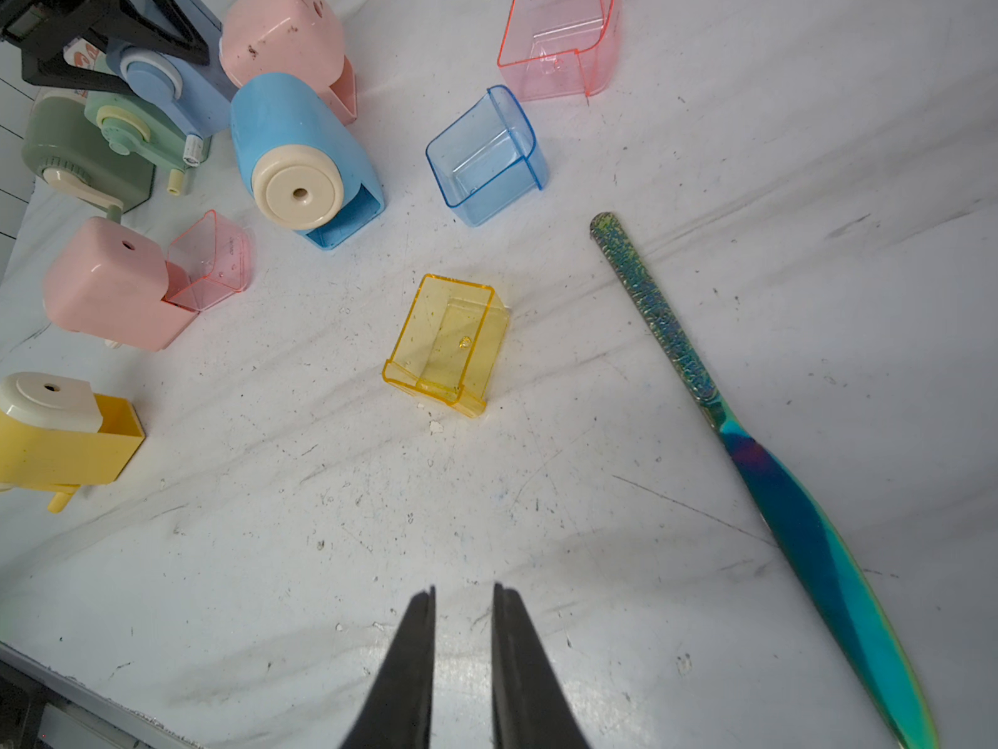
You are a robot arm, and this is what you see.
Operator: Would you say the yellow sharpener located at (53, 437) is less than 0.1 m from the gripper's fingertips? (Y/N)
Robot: N
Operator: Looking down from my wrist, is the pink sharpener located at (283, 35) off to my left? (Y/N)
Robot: Y
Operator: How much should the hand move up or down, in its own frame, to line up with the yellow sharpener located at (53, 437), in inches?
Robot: 2.9 down
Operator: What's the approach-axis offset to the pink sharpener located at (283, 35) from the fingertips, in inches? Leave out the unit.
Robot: 10.0
